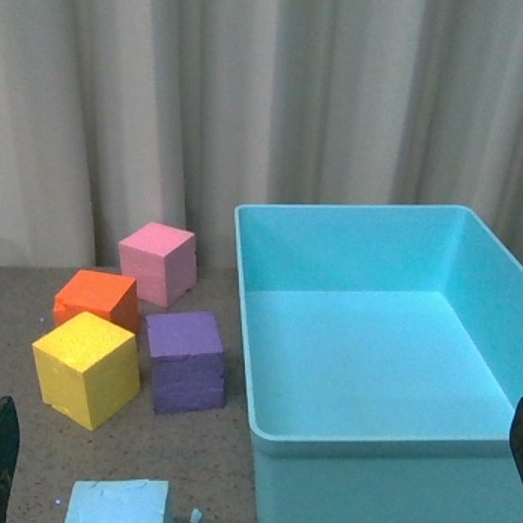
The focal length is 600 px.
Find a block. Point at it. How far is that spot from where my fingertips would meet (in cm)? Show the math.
Where the fingertips would meet: pixel (250, 413), depth ≈ 10.0 cm
Block: pixel (87, 361), depth ≈ 45.1 cm
Forward = object depth − fingertip depth = 45.1 − 10.0 = 35.1 cm
Right of the fingertips ≈ -9.5 cm
Down from the fingertips ≈ 3.9 cm
Total distance = √(forward² + right² + down²) = √(35.1² + (-9.5)² + 3.9²) = 36.6 cm
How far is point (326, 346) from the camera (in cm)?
56.4
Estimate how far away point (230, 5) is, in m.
0.605
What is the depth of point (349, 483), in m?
0.347
